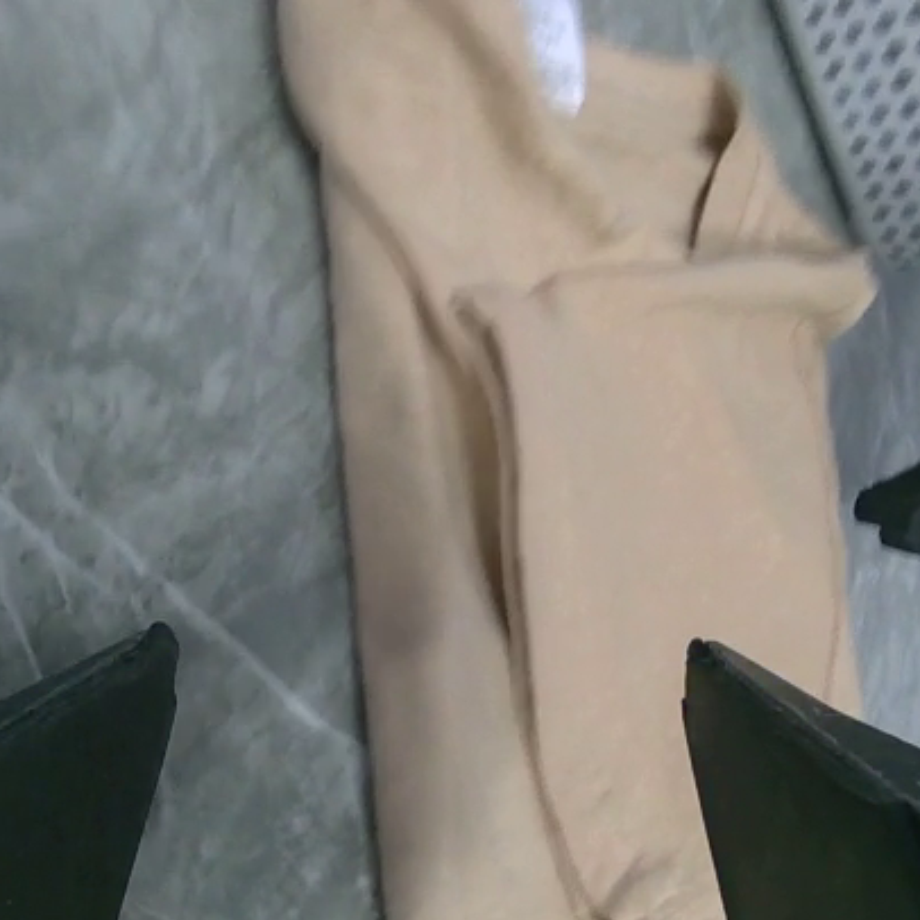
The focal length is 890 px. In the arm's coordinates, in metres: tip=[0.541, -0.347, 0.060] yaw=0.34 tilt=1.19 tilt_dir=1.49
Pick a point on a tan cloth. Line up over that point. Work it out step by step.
Tan cloth: at (588, 307)
Where the gripper would land: (291, 655)
Error right in the picture ≈ 0.085 m
Error up in the picture ≈ 0.096 m
Picture right, in the arm's axes = (cos(yaw), sin(yaw)) = (cos(0.34), sin(0.34)) = (0.943, 0.333)
Picture up, in the arm's axes = (-sin(yaw), cos(yaw)) = (-0.333, 0.943)
Move = error right · picture right + error up · picture up = 0.085 · (0.943, 0.333) + 0.096 · (-0.333, 0.943) = (0.048, 0.119) m
Target = tip + move = (0.541, -0.347) + (0.048, 0.119) = (0.589, -0.228) m
Distance to move = √(0.048² + 0.119²) = 0.128 m
Lined up already (within 0.02 m)? 0.128 ≥ 0.02, so no
